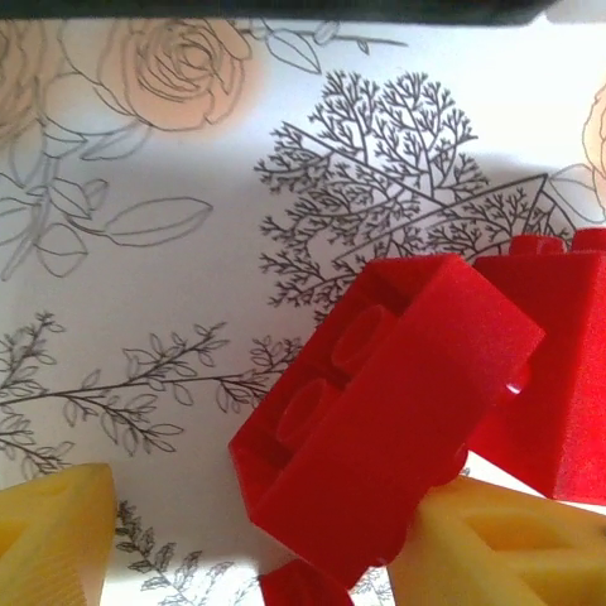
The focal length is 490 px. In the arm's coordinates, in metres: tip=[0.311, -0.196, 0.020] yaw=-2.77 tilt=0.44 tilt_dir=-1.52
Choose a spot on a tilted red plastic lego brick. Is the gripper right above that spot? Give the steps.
Tilted red plastic lego brick: at (385, 404)
Going straight down, the gripper lands at: (247, 483)
Offset right in the picture ~ 0.016 m
Offset up in the picture ~ 0.021 m
Picture right, in the arm's axes = (cos(yaw), sin(yaw)) = (cos(-2.77), sin(-2.77)) = (-0.932, -0.363)
Picture up, in the arm's axes = (-sin(yaw), cos(yaw)) = (0.363, -0.932)
Move = offset right * picture right + offset up * picture up = 0.016 * (-0.932, -0.363) + 0.021 * (0.363, -0.932) = (-0.007, -0.025) m
Target = tip + move = (0.311, -0.196) + (-0.007, -0.025) = (0.304, -0.221) m
Length of the move = sqrt((-0.007)**2 + (-0.025)**2) = 0.026 m
Lined up (within 0.02 m)? 0.026 >= 0.02, so no
